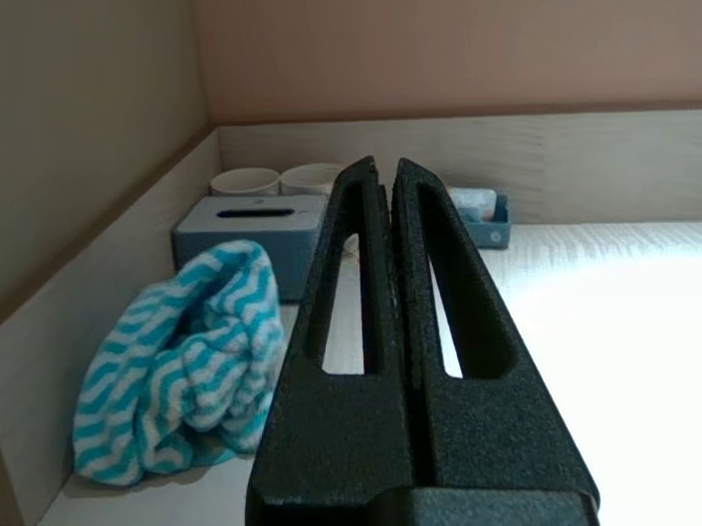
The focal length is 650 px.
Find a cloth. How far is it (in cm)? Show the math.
Pixel: (182, 363)
Edges: (152, 475), (221, 243)
Apparent size = √((221 − 152)² + (475 − 243)²) = 242 px
Physical size ≈ 17.7 cm
Distance = focal length × physical size ÷ apparent size = 650 × 17.7 ÷ 242 = 47.5 cm
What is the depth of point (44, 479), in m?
0.456
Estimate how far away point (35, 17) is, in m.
0.478
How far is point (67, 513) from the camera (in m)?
0.458
